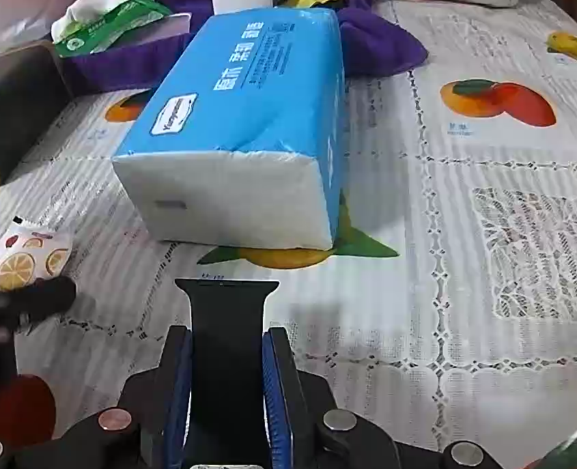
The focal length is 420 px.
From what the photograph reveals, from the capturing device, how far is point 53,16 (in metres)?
0.46

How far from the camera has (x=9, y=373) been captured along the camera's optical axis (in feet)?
0.40

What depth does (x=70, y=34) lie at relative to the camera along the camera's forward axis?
33.1cm

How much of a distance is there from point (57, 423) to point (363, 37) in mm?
288

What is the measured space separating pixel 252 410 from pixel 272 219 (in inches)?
3.33

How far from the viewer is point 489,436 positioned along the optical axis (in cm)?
12.4

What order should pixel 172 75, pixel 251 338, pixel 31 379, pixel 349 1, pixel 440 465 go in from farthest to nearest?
1. pixel 349 1
2. pixel 172 75
3. pixel 31 379
4. pixel 251 338
5. pixel 440 465

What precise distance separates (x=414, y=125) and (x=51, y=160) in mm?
249

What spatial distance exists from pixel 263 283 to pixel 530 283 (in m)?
0.12

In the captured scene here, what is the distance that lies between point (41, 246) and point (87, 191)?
4.8 cm

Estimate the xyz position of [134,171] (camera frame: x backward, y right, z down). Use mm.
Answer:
(-163, -63, -26)

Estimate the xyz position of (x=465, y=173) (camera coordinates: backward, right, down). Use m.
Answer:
(-0.210, 0.095, -0.032)

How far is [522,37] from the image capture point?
323 mm

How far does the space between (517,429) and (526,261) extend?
0.250ft

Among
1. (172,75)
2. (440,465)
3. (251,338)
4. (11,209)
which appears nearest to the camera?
(440,465)

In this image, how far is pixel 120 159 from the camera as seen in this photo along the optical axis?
6.34 inches

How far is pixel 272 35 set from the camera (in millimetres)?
209

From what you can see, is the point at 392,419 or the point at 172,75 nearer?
the point at 392,419

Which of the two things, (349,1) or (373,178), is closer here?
(373,178)

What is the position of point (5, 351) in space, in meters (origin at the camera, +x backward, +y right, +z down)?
(-0.118, -0.097, 0.042)

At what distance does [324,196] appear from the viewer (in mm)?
163

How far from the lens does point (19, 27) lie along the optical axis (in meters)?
0.44

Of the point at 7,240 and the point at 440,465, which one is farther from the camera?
the point at 7,240
